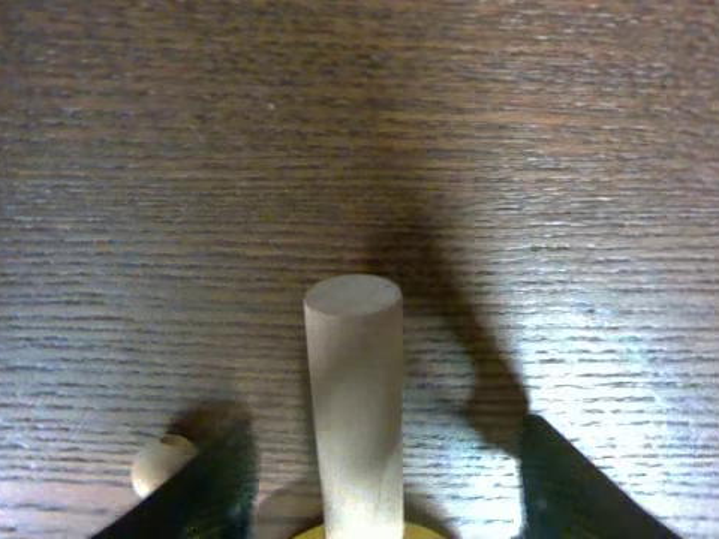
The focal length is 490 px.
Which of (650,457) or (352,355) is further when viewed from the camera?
(650,457)

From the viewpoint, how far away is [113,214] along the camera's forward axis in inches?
3.33

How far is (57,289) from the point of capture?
0.089 meters

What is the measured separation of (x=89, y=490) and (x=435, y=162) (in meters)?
0.096

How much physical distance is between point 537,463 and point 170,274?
0.236 feet

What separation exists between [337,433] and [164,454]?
3.9 cm

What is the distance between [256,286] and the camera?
0.289 ft

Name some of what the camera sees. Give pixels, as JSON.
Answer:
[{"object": "small wooden bead", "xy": [165, 463]}]

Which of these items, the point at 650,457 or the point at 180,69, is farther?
the point at 650,457

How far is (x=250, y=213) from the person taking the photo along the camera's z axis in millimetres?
84

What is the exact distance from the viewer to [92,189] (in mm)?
83

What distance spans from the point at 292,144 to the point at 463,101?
0.029m

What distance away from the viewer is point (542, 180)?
8.2cm

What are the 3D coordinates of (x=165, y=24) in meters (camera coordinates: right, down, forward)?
(-0.030, -0.038, 0.075)

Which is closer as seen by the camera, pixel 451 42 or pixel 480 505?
pixel 451 42

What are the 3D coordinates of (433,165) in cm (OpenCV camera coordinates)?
(1.3, -1.8, 8.1)

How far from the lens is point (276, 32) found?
0.075m

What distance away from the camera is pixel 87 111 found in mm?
79
